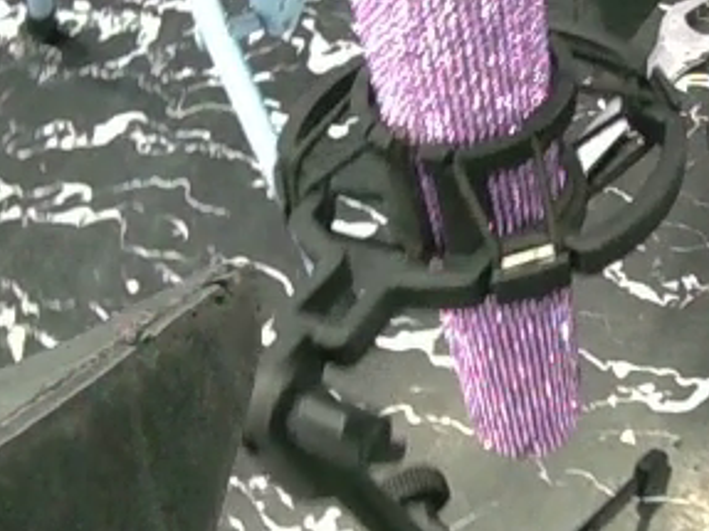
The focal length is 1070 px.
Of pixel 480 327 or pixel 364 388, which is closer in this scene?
pixel 480 327

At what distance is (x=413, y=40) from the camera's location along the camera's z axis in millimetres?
217

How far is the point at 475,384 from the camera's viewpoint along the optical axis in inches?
11.96

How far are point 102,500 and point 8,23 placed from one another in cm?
71.4

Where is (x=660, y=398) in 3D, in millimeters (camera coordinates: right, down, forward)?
(134, 59, 460)

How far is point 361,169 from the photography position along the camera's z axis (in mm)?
246

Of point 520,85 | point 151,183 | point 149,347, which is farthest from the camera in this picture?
point 151,183

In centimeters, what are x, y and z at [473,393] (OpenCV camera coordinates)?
(3.5, 3.6, 30.9)

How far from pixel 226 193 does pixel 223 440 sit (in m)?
0.476

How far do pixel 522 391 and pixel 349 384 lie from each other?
0.750 ft

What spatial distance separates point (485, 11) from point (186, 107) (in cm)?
47.3

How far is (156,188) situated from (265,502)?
0.210 m

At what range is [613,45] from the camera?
25.8 cm

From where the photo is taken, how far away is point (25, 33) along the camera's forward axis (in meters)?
0.759

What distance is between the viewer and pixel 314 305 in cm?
23.0

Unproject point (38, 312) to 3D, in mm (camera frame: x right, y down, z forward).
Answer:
(-162, 23, 618)

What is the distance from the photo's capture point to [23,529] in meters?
0.099

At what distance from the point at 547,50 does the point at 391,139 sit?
0.131ft

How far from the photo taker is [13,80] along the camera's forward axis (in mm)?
737

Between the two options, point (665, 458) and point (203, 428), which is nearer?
point (203, 428)

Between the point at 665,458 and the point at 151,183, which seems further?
the point at 151,183

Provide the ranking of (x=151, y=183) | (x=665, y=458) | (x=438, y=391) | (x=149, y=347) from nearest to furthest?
(x=149, y=347)
(x=665, y=458)
(x=438, y=391)
(x=151, y=183)

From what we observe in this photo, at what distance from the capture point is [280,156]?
26.2 centimetres
